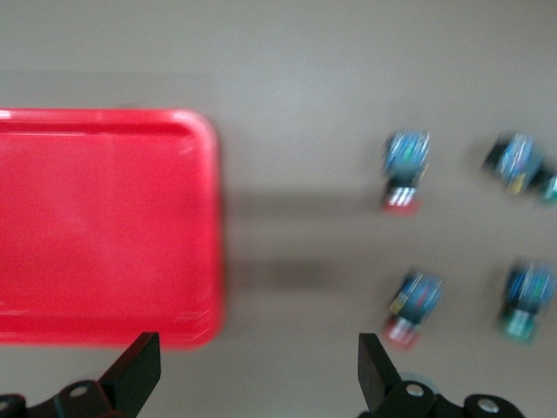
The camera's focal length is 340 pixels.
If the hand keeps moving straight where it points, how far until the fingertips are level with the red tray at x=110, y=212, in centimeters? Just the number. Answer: 21.8
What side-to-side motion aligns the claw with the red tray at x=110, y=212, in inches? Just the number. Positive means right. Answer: -7.2
